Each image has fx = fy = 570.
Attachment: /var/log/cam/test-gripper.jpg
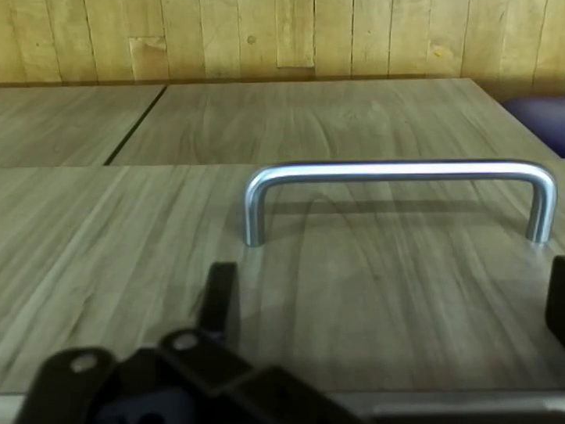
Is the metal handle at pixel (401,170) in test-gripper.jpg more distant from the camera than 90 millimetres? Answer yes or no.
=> Yes.
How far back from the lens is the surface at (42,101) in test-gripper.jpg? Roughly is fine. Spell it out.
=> Seven hundred sixty-five millimetres.
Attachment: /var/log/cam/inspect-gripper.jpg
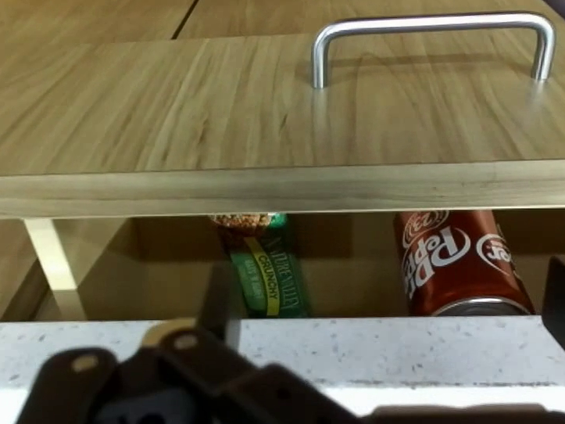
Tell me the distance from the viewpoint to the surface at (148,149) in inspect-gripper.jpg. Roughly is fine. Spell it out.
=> Two hundred twenty-eight millimetres.
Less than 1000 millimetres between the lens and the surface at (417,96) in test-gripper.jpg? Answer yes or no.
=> Yes.
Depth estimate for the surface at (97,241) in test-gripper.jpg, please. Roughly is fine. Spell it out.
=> Two hundred six millimetres.
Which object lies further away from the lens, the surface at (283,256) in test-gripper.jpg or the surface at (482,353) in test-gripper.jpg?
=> The surface at (283,256) in test-gripper.jpg.
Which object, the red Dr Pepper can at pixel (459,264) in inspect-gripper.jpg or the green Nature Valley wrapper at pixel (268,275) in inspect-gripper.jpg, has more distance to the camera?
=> The green Nature Valley wrapper.
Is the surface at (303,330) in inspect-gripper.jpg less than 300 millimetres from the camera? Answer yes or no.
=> Yes.
